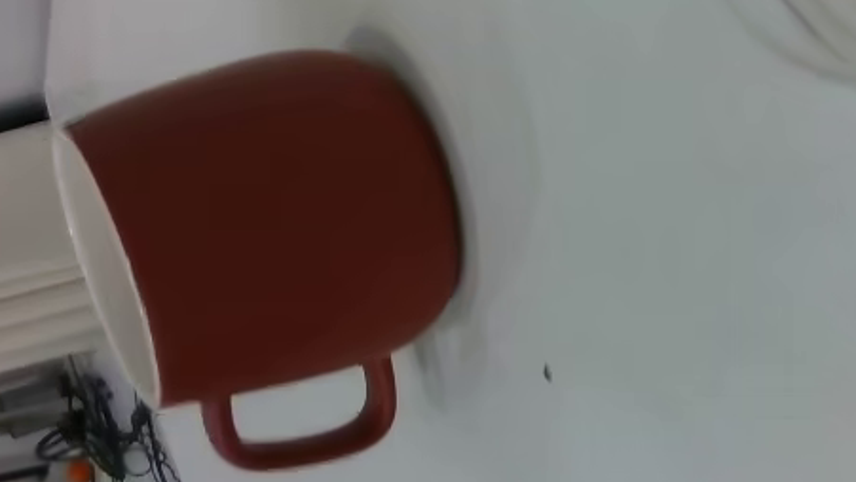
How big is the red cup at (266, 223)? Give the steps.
Physical span ≈ 12.4 cm
Edge pixels: (216, 71), (344, 456)
Span in the image = sqrt((344 - 216)^2 + (456 - 71)^2) = 406 px
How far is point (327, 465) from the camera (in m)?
0.528
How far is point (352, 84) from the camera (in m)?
0.313
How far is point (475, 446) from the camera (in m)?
0.370
